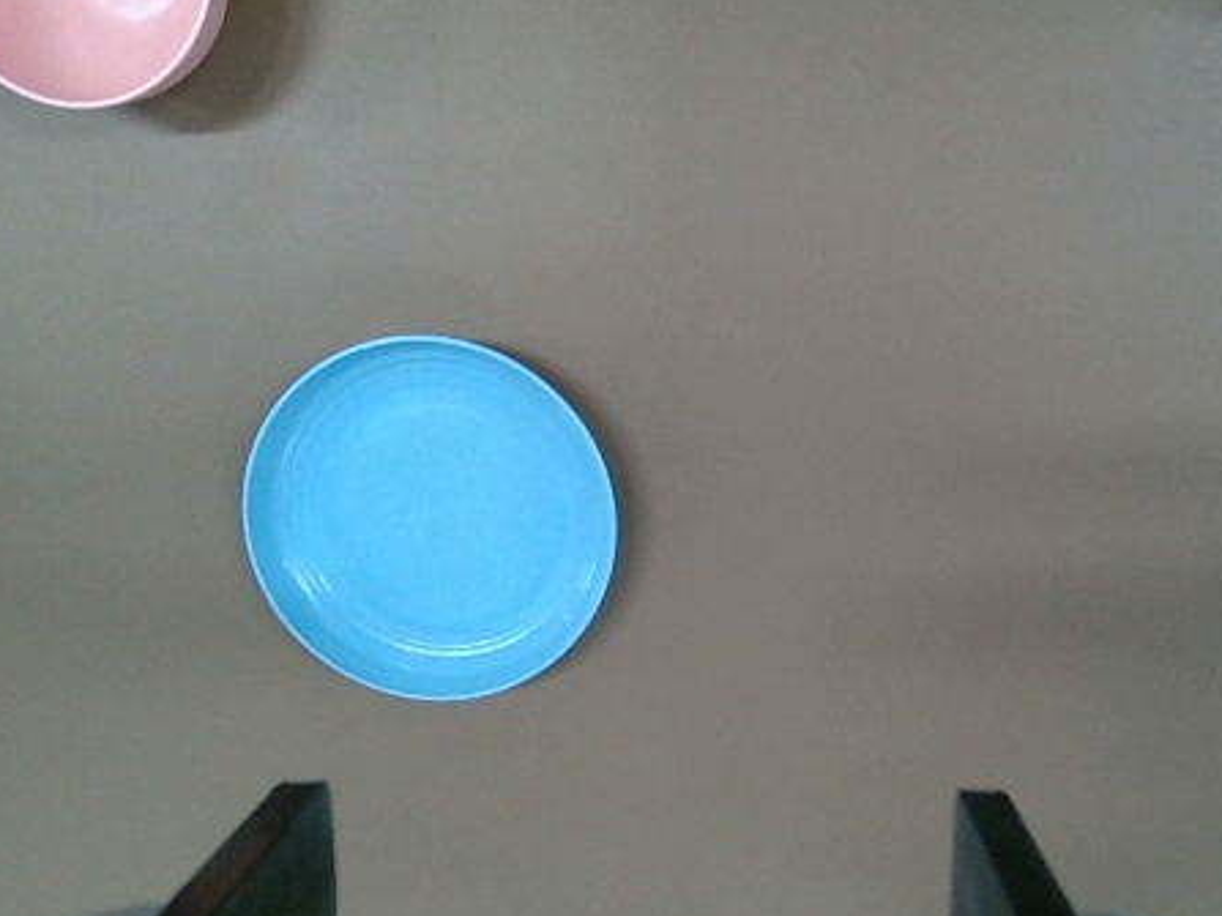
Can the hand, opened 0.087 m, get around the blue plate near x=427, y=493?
No
